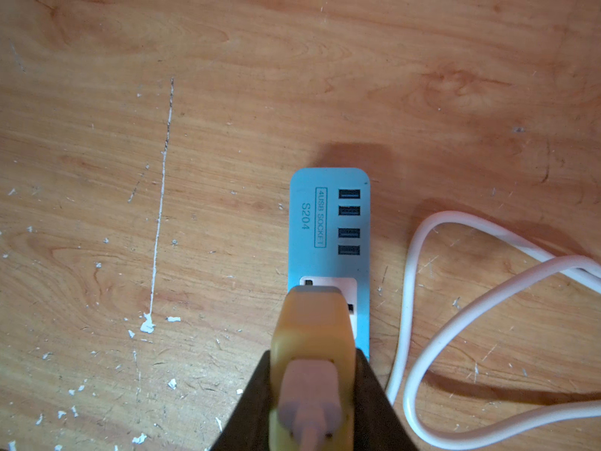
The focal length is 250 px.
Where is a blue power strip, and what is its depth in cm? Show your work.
Location: (329, 204)
Edge pixels: (288, 262), (369, 263)
Apparent span = sqrt((369 - 288)^2 + (263 - 262)^2) = 81 px
True span: about 4.9 cm
Depth = focal length * true span / apparent span = 250 * 4.9 / 81 = 15.1 cm
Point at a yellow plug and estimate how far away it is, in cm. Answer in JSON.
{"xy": [312, 334], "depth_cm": 7.7}
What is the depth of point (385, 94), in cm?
18.5
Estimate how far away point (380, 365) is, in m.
0.17
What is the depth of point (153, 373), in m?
0.19
